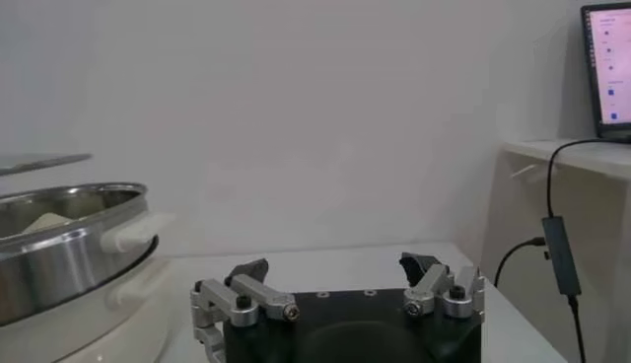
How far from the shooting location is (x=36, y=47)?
25.31 inches

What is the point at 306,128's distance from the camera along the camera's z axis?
70.3cm

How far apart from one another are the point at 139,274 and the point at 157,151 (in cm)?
39.3

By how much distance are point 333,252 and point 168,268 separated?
40.9cm

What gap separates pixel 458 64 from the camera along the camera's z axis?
676 millimetres

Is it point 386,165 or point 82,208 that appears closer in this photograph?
point 82,208

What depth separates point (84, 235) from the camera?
33.3 centimetres

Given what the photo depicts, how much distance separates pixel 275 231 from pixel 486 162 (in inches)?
19.94

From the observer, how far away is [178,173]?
72.0 cm

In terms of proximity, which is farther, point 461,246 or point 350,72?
point 461,246

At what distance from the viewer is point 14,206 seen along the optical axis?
47.7 cm

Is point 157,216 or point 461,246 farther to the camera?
point 461,246

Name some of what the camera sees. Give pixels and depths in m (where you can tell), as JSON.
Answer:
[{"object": "screen", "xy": [607, 68], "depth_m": 0.637}, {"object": "hanging cable", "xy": [557, 247]}]

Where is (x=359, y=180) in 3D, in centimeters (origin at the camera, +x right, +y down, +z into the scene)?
(9.3, -1.7, 73.5)

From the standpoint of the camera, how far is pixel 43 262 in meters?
0.308

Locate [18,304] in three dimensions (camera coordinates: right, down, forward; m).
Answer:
(-0.276, 0.107, 0.296)

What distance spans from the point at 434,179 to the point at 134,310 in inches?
24.45

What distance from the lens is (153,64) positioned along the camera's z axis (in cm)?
66.0
